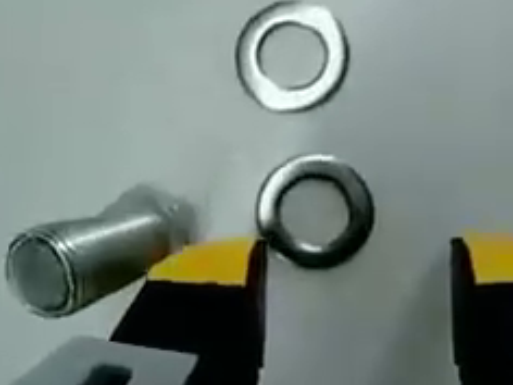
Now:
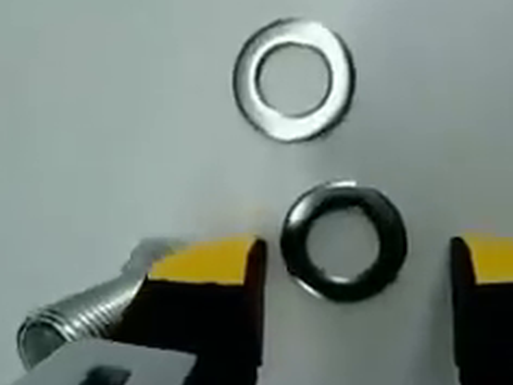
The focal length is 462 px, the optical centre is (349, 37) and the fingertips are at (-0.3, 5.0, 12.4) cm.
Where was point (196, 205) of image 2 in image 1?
[187, 165]
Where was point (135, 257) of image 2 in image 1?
[123, 199]
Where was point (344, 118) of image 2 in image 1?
[334, 96]
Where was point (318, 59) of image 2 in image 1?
[316, 40]
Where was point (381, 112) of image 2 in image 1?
[371, 97]
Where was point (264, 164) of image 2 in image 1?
[253, 130]
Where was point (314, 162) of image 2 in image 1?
[299, 132]
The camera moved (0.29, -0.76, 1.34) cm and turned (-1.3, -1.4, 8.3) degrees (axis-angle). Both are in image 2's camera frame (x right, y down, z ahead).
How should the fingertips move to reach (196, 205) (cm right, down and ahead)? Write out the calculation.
In image 1: (187, 165)
Lens distortion: too large to triangulate
Depth ≈ 13.3 cm
Right of the camera ≈ -4.8 cm
Down from the camera ≈ 5.3 cm
Offset = (right, down, depth) - fingertips = (-4.8, 5.3, 13.3) - (-0.3, 5.0, 12.4) = (-4.5, 0.3, 0.9) cm
Between the fingers? maybe
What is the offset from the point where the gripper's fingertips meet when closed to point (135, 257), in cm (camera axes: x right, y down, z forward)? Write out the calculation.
In image 1: (123, 199)
Lens distortion: too large to triangulate
Depth ≈ 11.6 cm
Right of the camera ≈ -6.4 cm
Down from the camera ≈ 6.6 cm
Offset = (right, down, depth) - fingertips = (-6.4, 6.6, 11.6) - (-0.3, 5.0, 12.4) = (-6.1, 1.6, -0.8) cm
Between the fingers? no
